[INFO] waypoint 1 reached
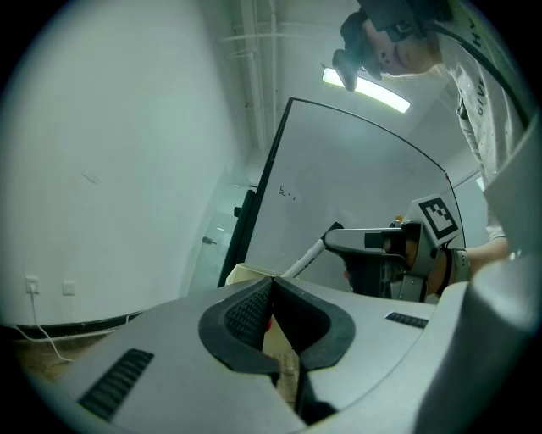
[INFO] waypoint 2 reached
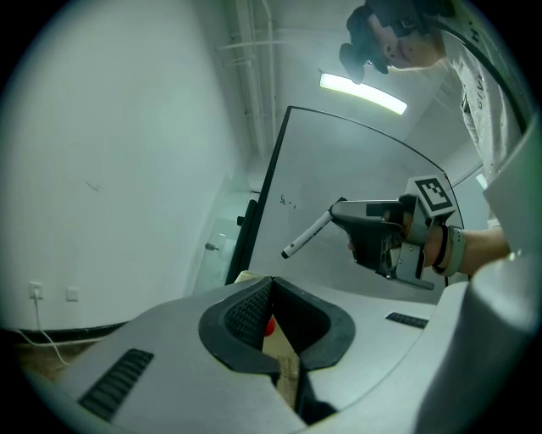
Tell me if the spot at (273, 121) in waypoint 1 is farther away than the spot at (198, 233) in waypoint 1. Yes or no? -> yes
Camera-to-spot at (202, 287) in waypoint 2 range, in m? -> Roughly 1.67 m from the viewpoint.
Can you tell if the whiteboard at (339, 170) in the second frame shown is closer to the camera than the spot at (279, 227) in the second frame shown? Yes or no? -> no
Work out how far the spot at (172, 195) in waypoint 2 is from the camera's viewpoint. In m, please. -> Estimated at 1.16 m.
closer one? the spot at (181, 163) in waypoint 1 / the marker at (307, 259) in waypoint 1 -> Should be the marker at (307, 259) in waypoint 1.
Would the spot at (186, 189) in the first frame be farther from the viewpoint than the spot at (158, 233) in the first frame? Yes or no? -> yes
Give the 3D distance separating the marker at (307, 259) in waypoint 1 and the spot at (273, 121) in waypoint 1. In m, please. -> roughly 2.88 m
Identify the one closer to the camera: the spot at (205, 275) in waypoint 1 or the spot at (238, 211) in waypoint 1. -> The spot at (238, 211) in waypoint 1 sits closer.
